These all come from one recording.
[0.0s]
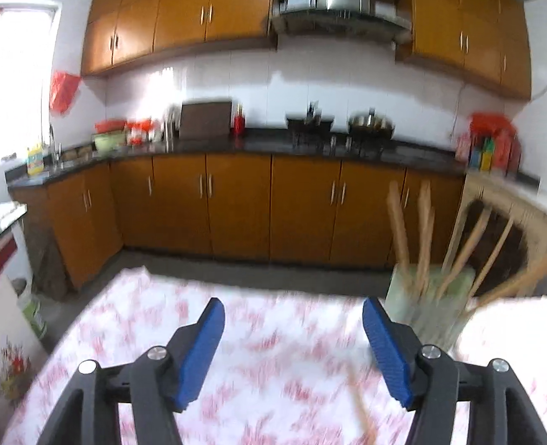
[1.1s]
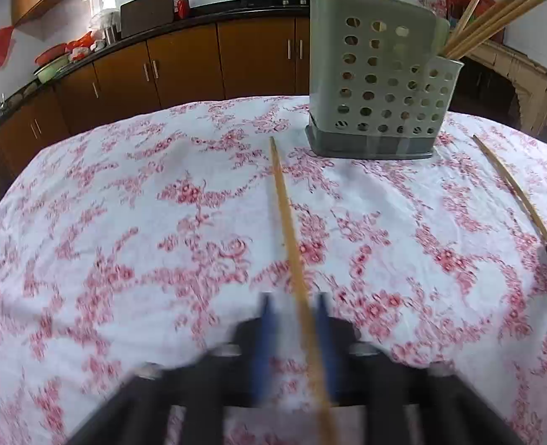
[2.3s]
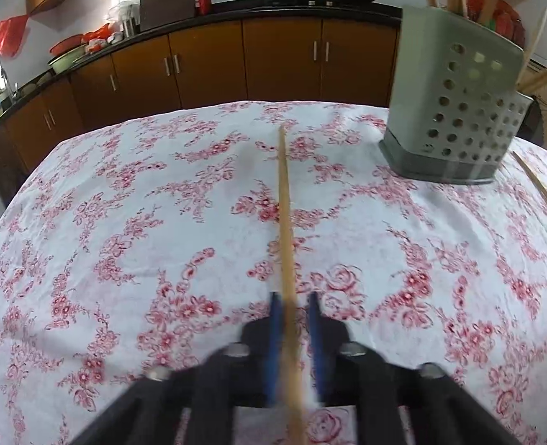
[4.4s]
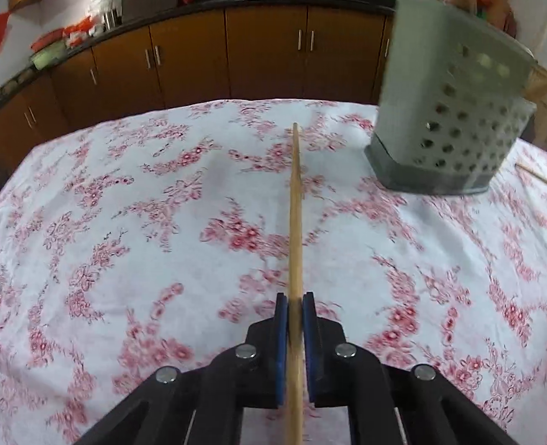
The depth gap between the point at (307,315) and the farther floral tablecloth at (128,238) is 0.06 metres.
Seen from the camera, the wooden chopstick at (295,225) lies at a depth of 0.16 metres.
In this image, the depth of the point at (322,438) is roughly 0.08 metres.
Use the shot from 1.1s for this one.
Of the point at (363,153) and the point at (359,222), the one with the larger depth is the point at (363,153).
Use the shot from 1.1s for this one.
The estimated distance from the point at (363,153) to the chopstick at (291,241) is 0.12 metres.
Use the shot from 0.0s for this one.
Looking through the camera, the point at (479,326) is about 0.36 metres away.
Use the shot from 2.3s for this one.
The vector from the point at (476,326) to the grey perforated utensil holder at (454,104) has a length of 0.15 metres.
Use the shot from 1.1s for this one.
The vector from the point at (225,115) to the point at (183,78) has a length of 1.18 metres.
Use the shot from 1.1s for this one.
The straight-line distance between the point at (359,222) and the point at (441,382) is 0.12 metres.
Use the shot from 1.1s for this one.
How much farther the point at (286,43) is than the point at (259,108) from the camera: 0.76 metres.
